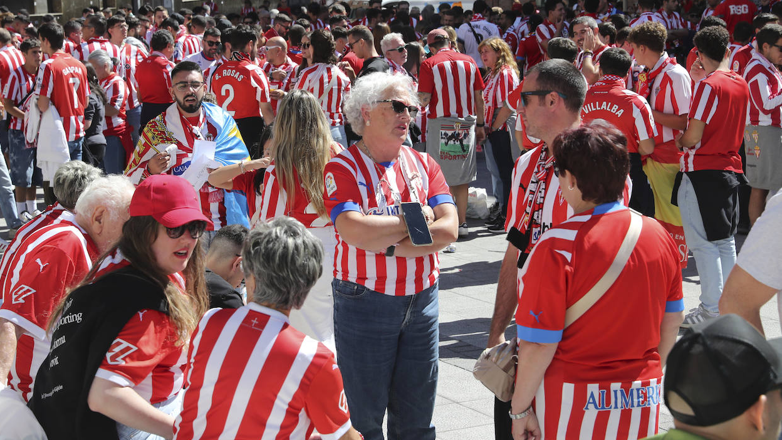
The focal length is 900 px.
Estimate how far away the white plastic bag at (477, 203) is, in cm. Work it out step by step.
Endpoints: (477, 187), (477, 219)
Physical span ≈ 34.3 cm
Span in pixels = 219 − 187 = 32 px
Distance from the camera = focal length × physical span ÷ span in pixels = 900 × 34.3 ÷ 32 = 964.7 cm
